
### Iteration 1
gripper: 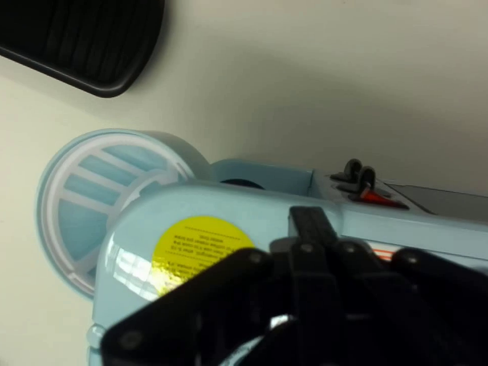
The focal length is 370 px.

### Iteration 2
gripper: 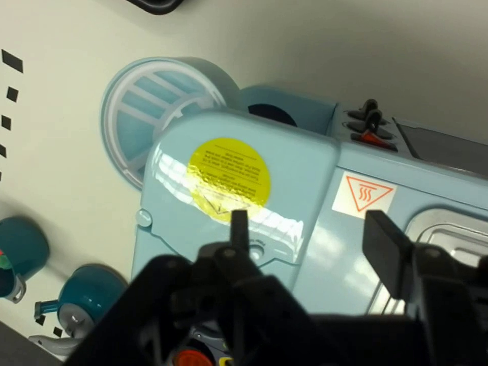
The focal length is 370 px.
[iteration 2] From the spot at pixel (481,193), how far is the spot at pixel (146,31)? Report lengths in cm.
40.6cm
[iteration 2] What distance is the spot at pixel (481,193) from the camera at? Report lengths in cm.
24.2cm
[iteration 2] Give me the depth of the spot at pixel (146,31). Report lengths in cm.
46.7cm
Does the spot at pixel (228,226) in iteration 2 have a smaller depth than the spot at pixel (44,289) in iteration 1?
yes
